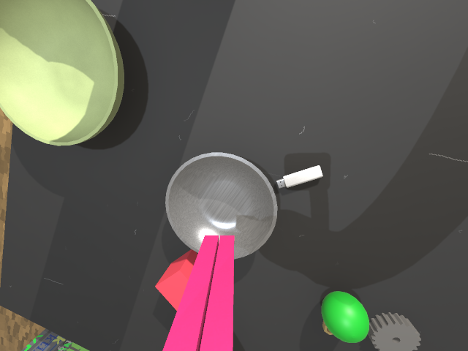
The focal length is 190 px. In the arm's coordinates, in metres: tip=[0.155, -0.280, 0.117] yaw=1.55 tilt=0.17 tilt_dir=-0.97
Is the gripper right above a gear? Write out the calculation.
Gear: at (393, 333)
Where the gripper would land: (234, 206)
Error right in the image ≈ 0.164 m
Error up in the image ≈ -0.121 m
Image right, in the arm's axes = (cos(yaw), sin(yaw)) = (cos(1.55), sin(1.55)) = (0.021, 1.000)
Image up, in the arm's axes = (-sin(yaw), cos(yaw)) = (-1.000, 0.021)
Move = error right * image right + error up * image up = 0.164 * (0.021, 1.000) + (-0.121) * (-1.000, 0.021) = (0.124, 0.161) m
Target = tip + move = (0.155, -0.280) + (0.124, 0.161) = (0.279, -0.119) m
Distance to move = sqrt(0.124^2 + 0.161^2) = 0.203 m
Lined up (within 0.02 m)? 0.203 >= 0.02, so no
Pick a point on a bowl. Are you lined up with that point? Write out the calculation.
Bowl: at (221, 202)
Where the gripper would land: (234, 206)
Error right in the image ≈ -0.012 m
Error up in the image ≈ 0.003 m
Image right, in the arm's axes = (cos(yaw), sin(yaw)) = (cos(1.55), sin(1.55)) = (0.021, 1.000)
Image up, in the arm's axes = (-sin(yaw), cos(yaw)) = (-1.000, 0.021)
Move = error right * image right + error up * image up = -0.012 * (0.021, 1.000) + 0.003 * (-1.000, 0.021) = (-0.003, -0.012) m
Target = tip + move = (0.155, -0.280) + (-0.003, -0.012) = (0.152, -0.292) m
Distance to move = sqrt((-0.003)^2 + (-0.012)^2) = 0.012 m
Lined up (within 0.02 m)? 0.012 < 0.02, so yes
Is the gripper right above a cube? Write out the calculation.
Cube: at (177, 278)
Where the gripper would land: (234, 206)
Error right in the image ≈ -0.050 m
Error up in the image ≈ -0.065 m
Image right, in the arm's axes = (cos(yaw), sin(yaw)) = (cos(1.55), sin(1.55)) = (0.021, 1.000)
Image up, in the arm's axes = (-sin(yaw), cos(yaw)) = (-1.000, 0.021)
Move = error right * image right + error up * image up = -0.050 * (0.021, 1.000) + (-0.065) * (-1.000, 0.021) = (0.064, -0.051) m
Target = tip + move = (0.155, -0.280) + (0.064, -0.051) = (0.219, -0.331) m
Distance to move = sqrt(0.064^2 + (-0.051)^2) = 0.082 m
Lined up (within 0.02 m)? 0.082 >= 0.02, so no
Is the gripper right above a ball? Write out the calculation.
Ball: at (345, 316)
Where the gripper would land: (234, 206)
Error right in the image ≈ 0.105 m
Error up in the image ≈ -0.085 m
Image right, in the arm's axes = (cos(yaw), sin(yaw)) = (cos(1.55), sin(1.55)) = (0.021, 1.000)
Image up, in the arm's axes = (-sin(yaw), cos(yaw)) = (-1.000, 0.021)
Move = error right * image right + error up * image up = 0.105 * (0.021, 1.000) + (-0.085) * (-1.000, 0.021) = (0.087, 0.103) m
Target = tip + move = (0.155, -0.280) + (0.087, 0.103) = (0.242, -0.177) m
Distance to move = sqrt(0.087^2 + 0.103^2) = 0.135 m
Lined up (within 0.02 m)? 0.135 >= 0.02, so no
